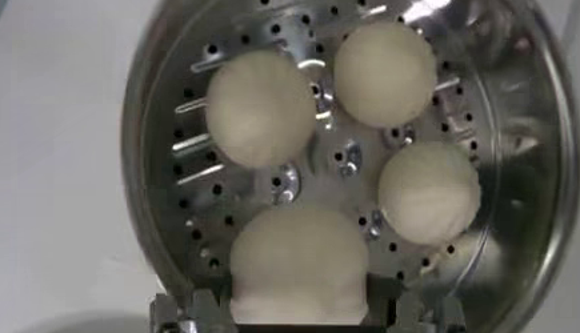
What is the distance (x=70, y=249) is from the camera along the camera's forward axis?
40.5 centimetres

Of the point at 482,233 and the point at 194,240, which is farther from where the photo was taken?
the point at 482,233

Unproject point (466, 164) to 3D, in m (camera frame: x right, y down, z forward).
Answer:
(0.121, -0.001, 0.304)

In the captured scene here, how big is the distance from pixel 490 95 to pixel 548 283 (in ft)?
0.471

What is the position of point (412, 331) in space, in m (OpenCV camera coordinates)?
(0.042, 0.057, 0.149)

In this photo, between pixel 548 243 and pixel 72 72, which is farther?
pixel 72 72

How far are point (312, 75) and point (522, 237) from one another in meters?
0.186

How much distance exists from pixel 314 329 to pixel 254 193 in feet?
0.535

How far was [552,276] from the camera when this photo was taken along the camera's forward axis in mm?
279

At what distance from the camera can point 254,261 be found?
0.223 m

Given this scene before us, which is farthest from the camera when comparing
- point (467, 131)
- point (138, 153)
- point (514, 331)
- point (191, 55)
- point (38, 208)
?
point (38, 208)

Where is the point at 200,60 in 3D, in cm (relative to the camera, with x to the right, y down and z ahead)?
(-6.3, -7.4, 30.6)

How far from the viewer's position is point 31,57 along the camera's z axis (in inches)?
16.03

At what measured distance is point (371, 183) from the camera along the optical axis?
327 mm

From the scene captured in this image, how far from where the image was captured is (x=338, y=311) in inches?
8.59

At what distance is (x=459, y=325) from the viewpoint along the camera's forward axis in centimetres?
15.2

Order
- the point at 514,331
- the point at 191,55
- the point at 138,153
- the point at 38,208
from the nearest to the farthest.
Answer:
1. the point at 138,153
2. the point at 514,331
3. the point at 191,55
4. the point at 38,208

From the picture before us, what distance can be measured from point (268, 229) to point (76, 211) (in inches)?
10.41

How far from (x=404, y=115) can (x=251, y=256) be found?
153 millimetres

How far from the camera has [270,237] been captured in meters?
0.225

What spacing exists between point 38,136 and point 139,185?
246 millimetres

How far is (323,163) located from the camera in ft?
1.057

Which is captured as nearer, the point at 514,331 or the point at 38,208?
the point at 514,331
